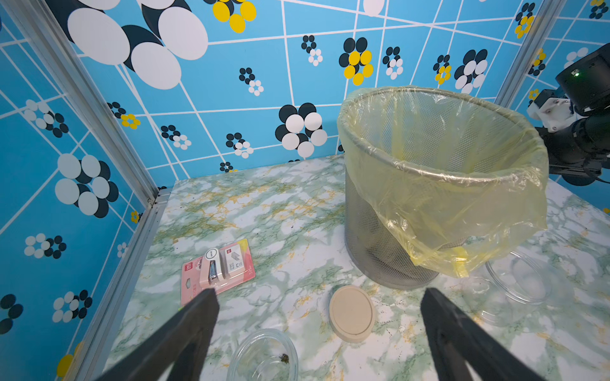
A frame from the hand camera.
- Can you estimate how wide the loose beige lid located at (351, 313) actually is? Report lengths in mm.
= 80
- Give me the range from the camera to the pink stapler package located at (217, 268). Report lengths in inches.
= 16.3
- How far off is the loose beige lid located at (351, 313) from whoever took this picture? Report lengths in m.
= 0.371
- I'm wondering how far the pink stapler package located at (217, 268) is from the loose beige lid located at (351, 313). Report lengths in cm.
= 26.2
